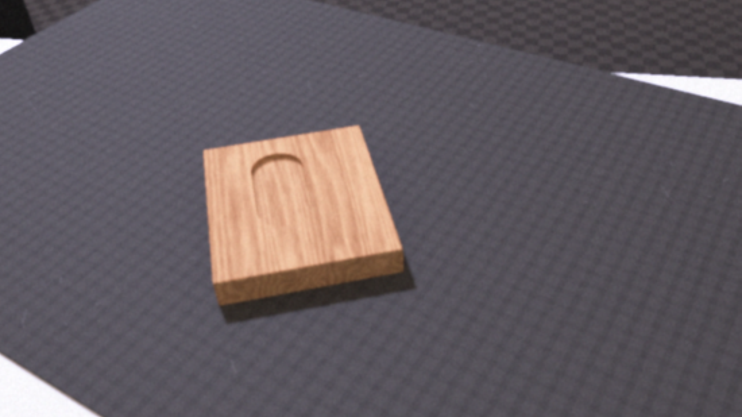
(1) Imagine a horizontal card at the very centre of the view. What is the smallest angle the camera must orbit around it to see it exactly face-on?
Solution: 49 degrees
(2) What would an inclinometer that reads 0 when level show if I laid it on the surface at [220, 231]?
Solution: 0 degrees
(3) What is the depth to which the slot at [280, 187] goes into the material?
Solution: 0.3 cm
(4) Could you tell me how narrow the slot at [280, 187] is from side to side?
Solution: 2.9 cm
